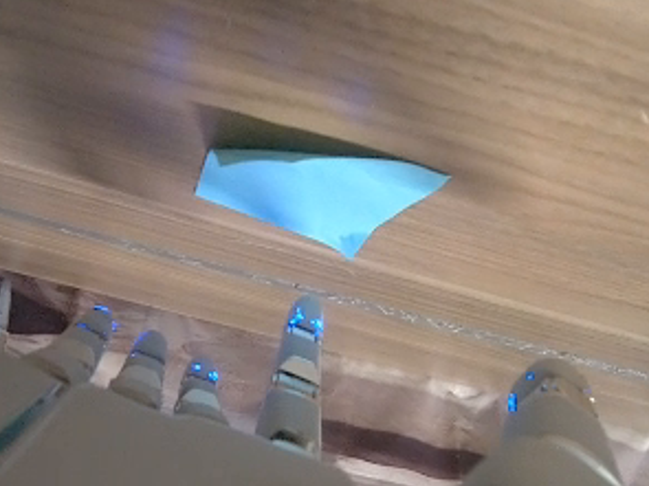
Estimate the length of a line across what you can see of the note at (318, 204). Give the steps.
True size ~ 8.4 cm
Opposite edges: (198, 196), (402, 211)
Size in the image = sqrt((402 - 198)**2 + (211 - 196)**2) = 205 px
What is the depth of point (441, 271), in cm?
23.8
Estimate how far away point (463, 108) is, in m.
0.12
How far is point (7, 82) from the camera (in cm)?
16.1
